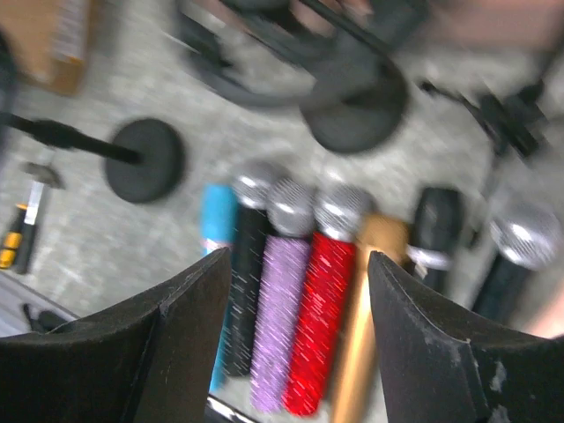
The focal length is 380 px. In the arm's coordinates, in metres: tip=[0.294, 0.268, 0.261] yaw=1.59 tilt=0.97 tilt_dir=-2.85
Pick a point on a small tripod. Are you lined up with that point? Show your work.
Small tripod: pixel (508, 119)
Spot straight below the gripper: (394, 241)
Error right in the image ≈ 0.092 m
Error up in the image ≈ 0.090 m
Image right, in the arm's axes = (cos(yaw), sin(yaw)) = (cos(1.59), sin(1.59)) = (-0.019, 1.000)
Image up, in the arm's axes = (-sin(yaw), cos(yaw)) = (-1.000, -0.019)
Move = error right × image right + error up × image up = 0.092 × (-0.019, 1.000) + 0.090 × (-1.000, -0.019) = (-0.092, 0.090) m
Goal = tip + move = (0.294, 0.268) + (-0.092, 0.090) = (0.202, 0.358) m
Distance to move = √((-0.092)² + 0.090²) = 0.129 m
Lined up (within 0.02 m)? 0.129 ≥ 0.02, so no
